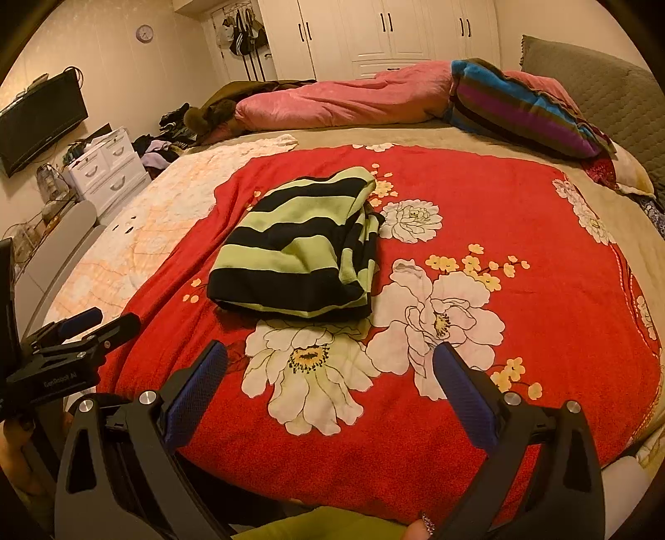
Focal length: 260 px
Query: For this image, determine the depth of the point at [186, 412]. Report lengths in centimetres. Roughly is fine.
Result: Approximately 7 centimetres
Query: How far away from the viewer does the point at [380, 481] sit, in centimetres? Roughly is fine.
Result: Approximately 15 centimetres
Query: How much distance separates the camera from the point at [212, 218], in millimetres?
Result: Approximately 479 millimetres
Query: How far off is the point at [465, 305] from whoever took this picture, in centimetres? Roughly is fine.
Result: Approximately 25 centimetres
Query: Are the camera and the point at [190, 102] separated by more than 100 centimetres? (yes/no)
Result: Yes
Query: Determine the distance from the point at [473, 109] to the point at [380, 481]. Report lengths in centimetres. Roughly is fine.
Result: Approximately 89 centimetres
